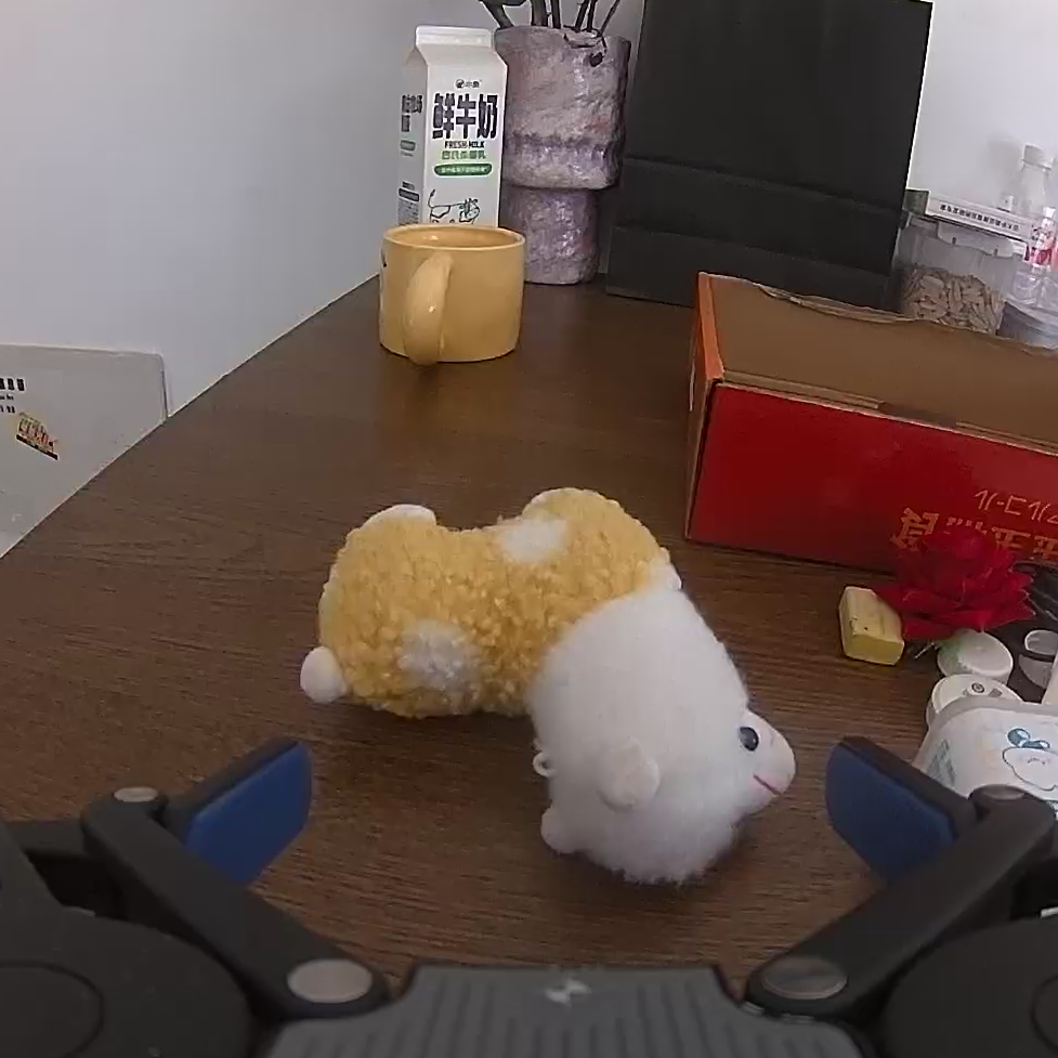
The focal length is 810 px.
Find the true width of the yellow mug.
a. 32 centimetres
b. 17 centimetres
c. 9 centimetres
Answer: c.
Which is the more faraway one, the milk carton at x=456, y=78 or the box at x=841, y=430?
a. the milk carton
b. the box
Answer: a.
